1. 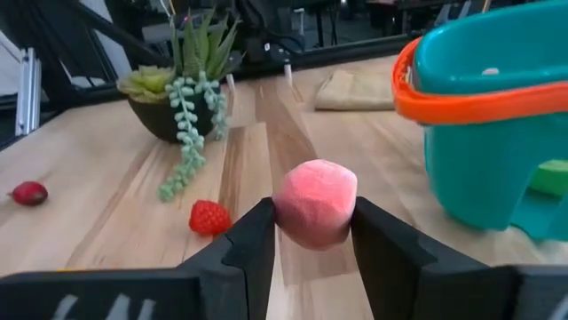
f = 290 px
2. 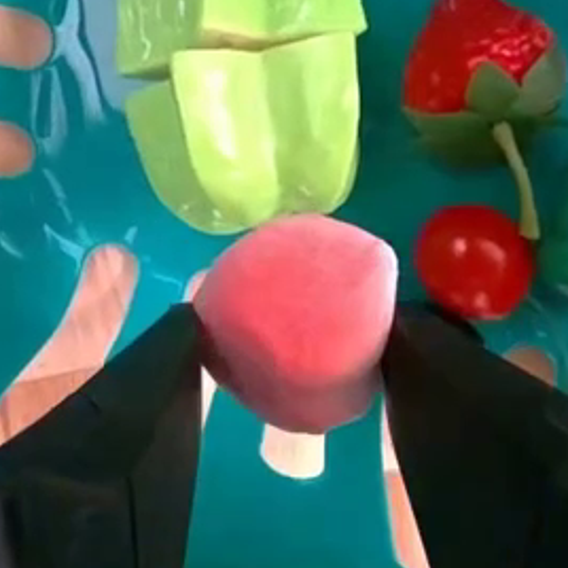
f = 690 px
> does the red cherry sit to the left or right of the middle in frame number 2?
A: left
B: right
B
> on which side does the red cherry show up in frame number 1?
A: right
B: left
B
